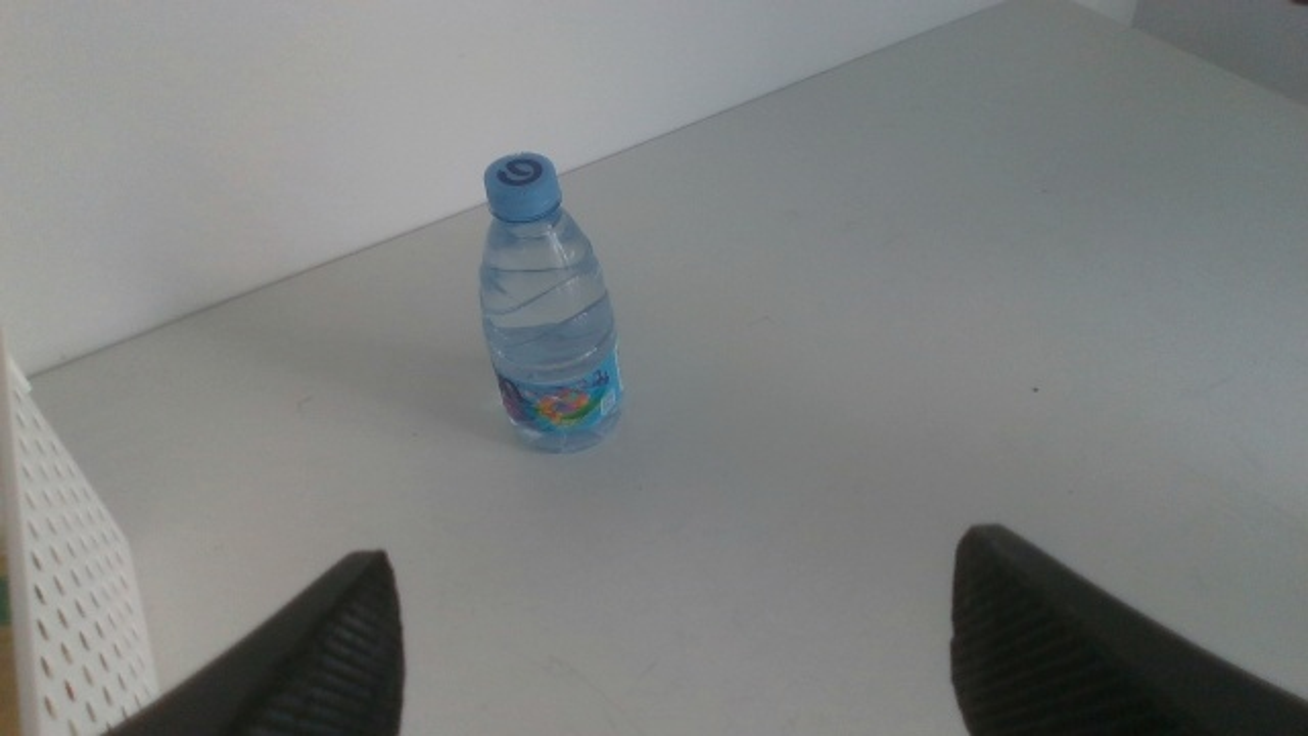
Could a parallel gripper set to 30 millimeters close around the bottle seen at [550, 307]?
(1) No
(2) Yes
1
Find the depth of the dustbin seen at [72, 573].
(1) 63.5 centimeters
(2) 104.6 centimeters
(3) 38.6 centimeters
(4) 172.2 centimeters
3
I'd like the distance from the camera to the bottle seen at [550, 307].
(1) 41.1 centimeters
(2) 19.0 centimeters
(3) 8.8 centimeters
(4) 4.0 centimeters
1
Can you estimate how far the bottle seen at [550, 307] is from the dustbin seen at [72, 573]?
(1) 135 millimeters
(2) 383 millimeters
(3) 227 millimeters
3
